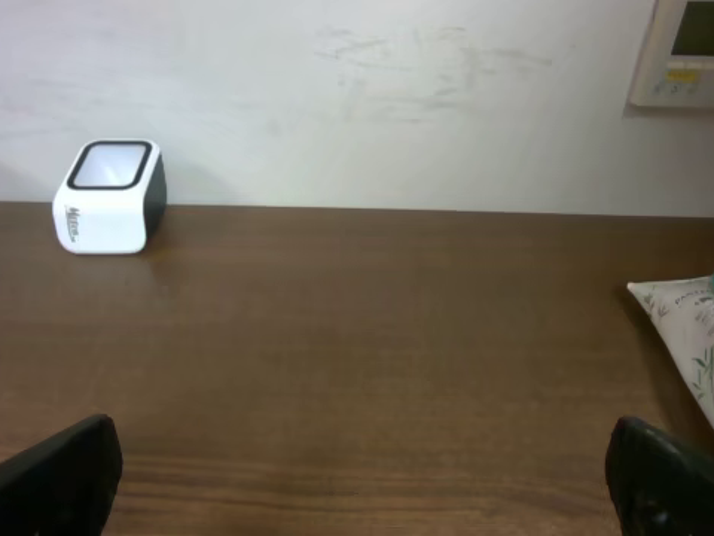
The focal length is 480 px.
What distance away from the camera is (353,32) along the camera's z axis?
1.720 ft

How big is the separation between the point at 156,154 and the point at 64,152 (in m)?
0.14

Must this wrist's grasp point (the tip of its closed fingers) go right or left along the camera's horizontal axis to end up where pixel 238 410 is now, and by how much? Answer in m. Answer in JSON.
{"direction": "left", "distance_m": 0.079}

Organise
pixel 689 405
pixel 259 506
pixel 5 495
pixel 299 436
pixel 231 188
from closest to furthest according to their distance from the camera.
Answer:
pixel 5 495, pixel 259 506, pixel 299 436, pixel 689 405, pixel 231 188

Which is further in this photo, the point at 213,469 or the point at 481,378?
the point at 481,378

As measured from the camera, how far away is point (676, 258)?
0.53 metres

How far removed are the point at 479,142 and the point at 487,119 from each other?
27 millimetres

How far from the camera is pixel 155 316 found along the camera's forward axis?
413mm

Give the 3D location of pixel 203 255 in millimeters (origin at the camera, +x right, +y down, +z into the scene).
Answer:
(-162, -13, 509)

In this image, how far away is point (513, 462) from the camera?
0.29 metres

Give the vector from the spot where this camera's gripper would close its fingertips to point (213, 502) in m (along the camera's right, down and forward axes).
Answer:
(-0.079, 0.095, 0.171)

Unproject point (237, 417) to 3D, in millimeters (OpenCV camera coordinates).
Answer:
(-79, 99, 319)

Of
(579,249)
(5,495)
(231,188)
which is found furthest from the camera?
(231,188)

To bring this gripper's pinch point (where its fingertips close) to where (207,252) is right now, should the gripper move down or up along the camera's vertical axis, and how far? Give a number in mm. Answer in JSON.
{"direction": "up", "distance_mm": 51}

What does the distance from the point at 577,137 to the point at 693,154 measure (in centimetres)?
14.9

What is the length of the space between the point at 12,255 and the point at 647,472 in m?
0.59

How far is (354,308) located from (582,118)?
1.211 feet

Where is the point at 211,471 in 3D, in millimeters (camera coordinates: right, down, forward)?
(-85, 119, 283)

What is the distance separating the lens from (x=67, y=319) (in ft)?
1.34

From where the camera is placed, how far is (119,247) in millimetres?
498

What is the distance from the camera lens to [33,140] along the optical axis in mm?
582

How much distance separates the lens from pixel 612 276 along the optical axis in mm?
493

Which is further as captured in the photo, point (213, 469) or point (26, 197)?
point (26, 197)

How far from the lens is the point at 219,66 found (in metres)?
0.54

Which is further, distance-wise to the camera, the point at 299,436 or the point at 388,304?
the point at 388,304

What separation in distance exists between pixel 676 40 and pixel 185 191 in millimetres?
591

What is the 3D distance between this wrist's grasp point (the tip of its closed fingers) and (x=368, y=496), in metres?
0.20
